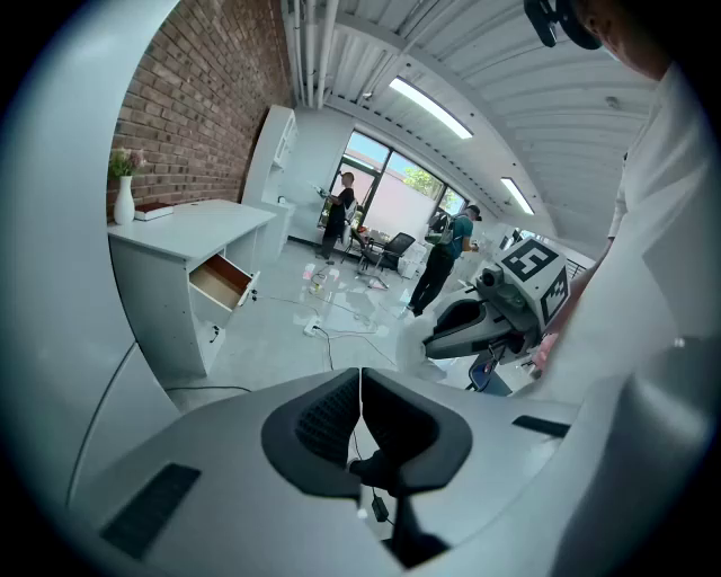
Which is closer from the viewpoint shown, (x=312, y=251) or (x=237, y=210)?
(x=237, y=210)

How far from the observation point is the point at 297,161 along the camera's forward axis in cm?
274.8

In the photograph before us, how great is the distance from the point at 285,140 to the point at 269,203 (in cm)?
94.2

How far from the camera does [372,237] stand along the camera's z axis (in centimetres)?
394.9

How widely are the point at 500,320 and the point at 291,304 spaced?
189.8 cm

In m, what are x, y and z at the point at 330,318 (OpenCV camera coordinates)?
(-0.338, 0.386, 1.893)

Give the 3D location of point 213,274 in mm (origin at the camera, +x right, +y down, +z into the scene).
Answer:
(-844, -56, 806)

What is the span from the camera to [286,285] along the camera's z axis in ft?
6.800

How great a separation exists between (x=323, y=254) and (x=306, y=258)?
18.05 inches

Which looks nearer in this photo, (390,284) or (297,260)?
(297,260)

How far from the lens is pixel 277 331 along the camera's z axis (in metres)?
1.416

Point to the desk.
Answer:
(185,230)

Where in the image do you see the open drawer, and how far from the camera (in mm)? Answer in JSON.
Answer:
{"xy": [220, 282], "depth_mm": 816}

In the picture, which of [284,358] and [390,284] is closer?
[284,358]

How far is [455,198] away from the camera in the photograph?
3.904 metres

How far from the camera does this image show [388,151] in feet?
10.193

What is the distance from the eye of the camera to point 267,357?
1.158 meters

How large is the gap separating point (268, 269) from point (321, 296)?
0.868m

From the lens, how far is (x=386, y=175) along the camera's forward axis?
11.177 feet
